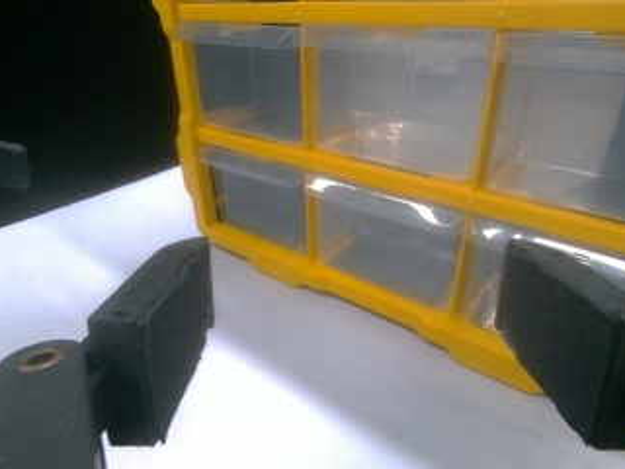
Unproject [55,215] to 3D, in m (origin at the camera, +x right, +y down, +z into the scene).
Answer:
(-0.297, -0.021, 0.490)

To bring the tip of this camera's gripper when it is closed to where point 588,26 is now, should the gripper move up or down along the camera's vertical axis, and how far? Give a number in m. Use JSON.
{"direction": "up", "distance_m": 0.094}

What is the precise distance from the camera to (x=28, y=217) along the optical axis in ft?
1.658

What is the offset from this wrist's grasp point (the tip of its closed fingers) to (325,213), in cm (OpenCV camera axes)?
(0.0, -2.2, 21.3)

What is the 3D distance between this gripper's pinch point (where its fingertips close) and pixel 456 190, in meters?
0.154

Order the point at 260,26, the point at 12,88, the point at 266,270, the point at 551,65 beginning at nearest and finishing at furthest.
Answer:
the point at 551,65
the point at 260,26
the point at 266,270
the point at 12,88

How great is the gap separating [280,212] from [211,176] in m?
0.085

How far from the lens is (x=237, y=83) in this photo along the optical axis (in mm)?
329

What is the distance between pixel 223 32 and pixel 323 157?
113 mm

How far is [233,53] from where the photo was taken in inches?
12.65

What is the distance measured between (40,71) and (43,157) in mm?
97

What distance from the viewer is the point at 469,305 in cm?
27.6

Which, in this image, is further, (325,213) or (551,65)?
(325,213)

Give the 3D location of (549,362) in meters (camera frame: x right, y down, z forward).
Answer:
(0.046, 0.025, 0.082)

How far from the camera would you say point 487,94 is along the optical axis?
8.50 inches

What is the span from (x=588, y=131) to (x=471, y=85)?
0.061 m

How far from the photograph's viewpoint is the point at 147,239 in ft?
1.437

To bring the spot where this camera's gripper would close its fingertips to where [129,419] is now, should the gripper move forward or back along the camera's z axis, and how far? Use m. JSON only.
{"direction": "back", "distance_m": 0.046}

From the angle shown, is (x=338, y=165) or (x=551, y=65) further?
(x=338, y=165)

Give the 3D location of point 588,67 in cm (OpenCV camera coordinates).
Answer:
(12.0, -7.2, 18.2)

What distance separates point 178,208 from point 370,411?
0.339m

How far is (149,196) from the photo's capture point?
1.733 ft

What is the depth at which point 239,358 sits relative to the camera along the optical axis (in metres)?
0.295

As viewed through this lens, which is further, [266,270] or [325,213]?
[266,270]

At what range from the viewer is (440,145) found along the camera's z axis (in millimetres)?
248

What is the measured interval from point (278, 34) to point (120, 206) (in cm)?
33.1

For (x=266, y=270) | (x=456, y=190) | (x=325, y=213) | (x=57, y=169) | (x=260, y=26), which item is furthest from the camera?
(x=57, y=169)
